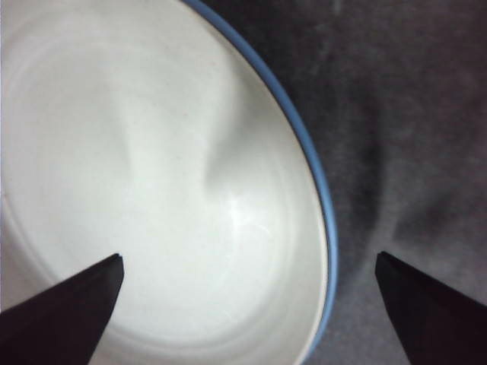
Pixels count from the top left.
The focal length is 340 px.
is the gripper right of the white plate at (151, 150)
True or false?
true
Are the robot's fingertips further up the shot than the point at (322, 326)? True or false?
true
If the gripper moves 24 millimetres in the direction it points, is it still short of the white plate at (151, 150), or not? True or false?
true
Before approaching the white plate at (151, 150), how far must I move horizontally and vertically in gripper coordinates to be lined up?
46 millimetres to the left, 28 millimetres up
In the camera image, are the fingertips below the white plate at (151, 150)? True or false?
true
